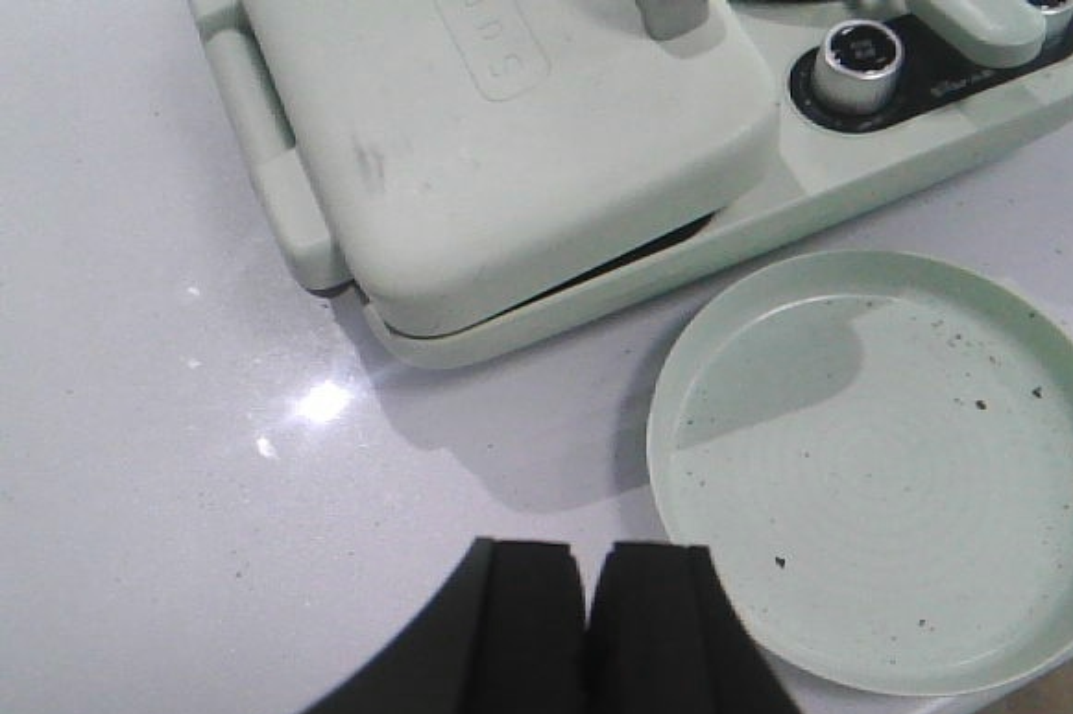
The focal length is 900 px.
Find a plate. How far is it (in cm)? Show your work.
Position in the image: (896, 456)
Endpoints: (739, 283), (1054, 657)
Apparent span = sqrt((1054 - 739)^2 + (657 - 283)^2) = 489 px
True span: about 18.4 cm
Depth = focal length * true span / apparent span = 900 * 18.4 / 489 = 33.9 cm
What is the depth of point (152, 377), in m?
0.396
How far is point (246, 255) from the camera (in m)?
0.423
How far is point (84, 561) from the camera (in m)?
0.361
